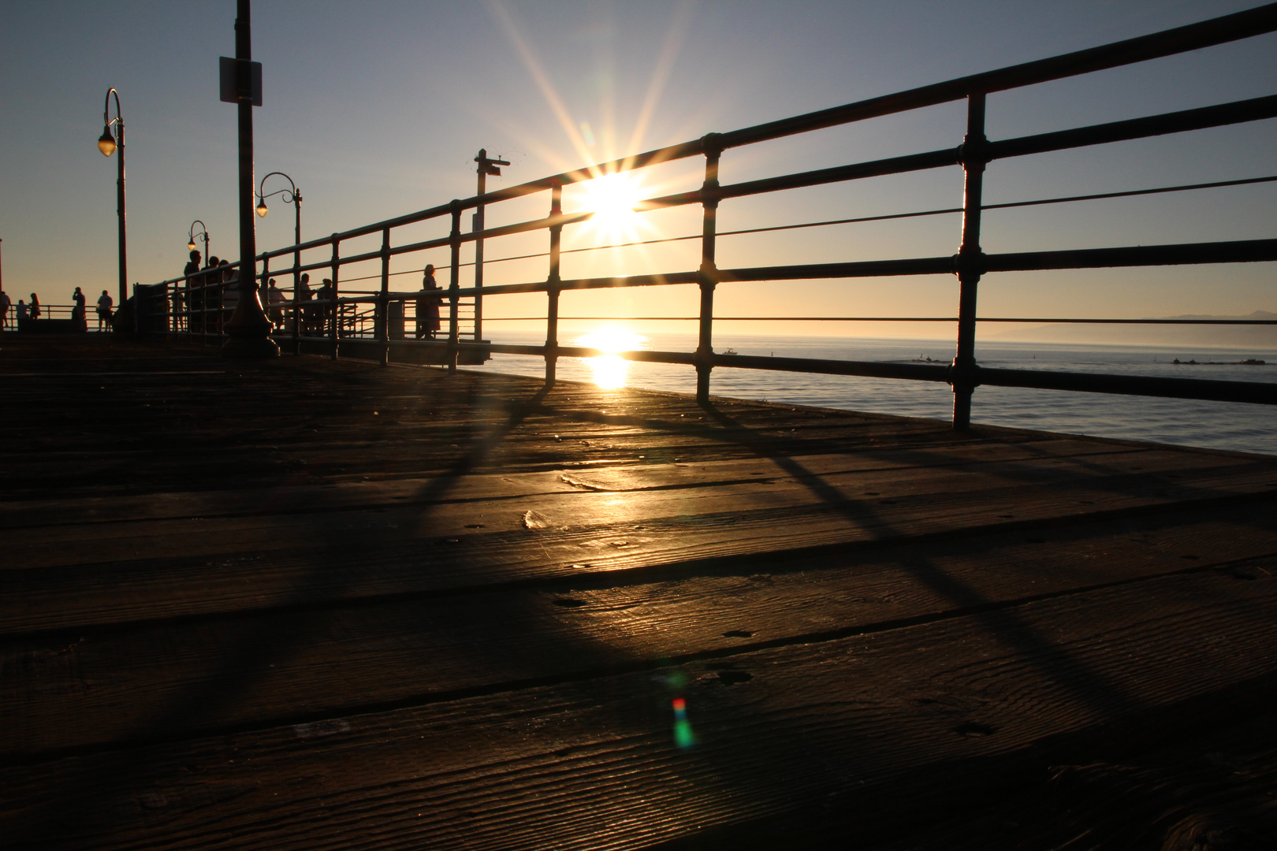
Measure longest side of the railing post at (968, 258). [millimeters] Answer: 1070 mm
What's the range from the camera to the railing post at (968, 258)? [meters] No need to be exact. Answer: 3.61 m
